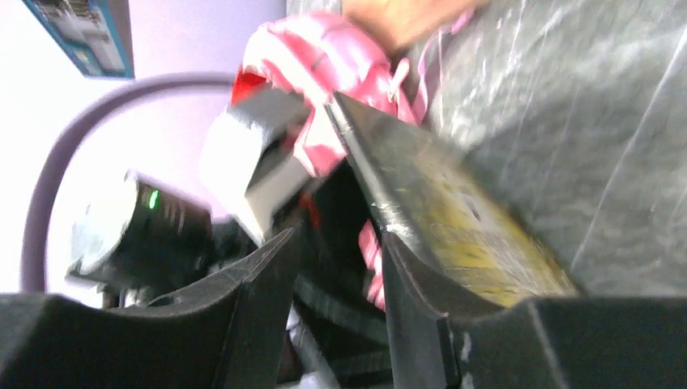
Estimate depth: the surface at [30, 68]. 630 millimetres
Give the 3D distance separating the surface at [598, 28] and the surface at [495, 68]. 78 millimetres
Judging from the image, how far is the surface at [185, 275] from the surface at [30, 68]? 697 millimetres
Next: the surface at [376, 101] or the surface at [598, 28], which is closer to the camera? The surface at [598, 28]
whats closer to the camera the surface at [189, 232] or the surface at [439, 72] The surface at [189, 232]
